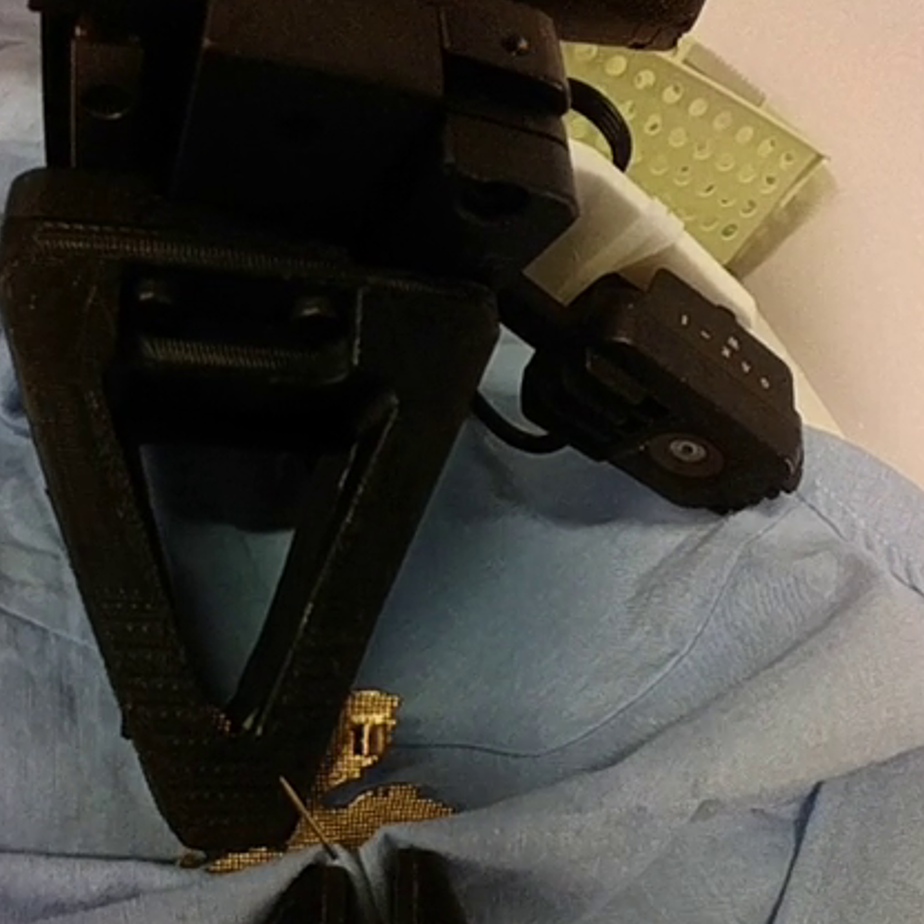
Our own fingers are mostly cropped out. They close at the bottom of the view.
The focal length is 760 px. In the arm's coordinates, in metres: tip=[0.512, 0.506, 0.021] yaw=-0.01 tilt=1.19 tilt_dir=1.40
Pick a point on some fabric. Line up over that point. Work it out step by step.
Fabric: pixel (711, 749)
Going straight down, the gripper lands at: (356, 897)
Offset right in the picture: about 0.068 m
Offset up in the picture: about 0.026 m
Picture right, in the arm's axes = (cos(yaw), sin(yaw)) = (cos(-0.01), sin(-0.01)) = (1.000, -0.010)
Picture up, in the arm's axes = (-sin(yaw), cos(yaw)) = (0.010, 1.000)
Move = offset right * picture right + offset up * picture up = 0.068 * (1.000, -0.010) + 0.026 * (0.010, 1.000) = (0.068, 0.025) m
New position = tip + move = (0.512, 0.506) + (0.068, 0.025) = (0.580, 0.531) m
Distance to move = sqrt(0.068^2 + 0.025^2) = 0.072 m
Already lined up (within 0.02 m)? 0.072 >= 0.02, so no
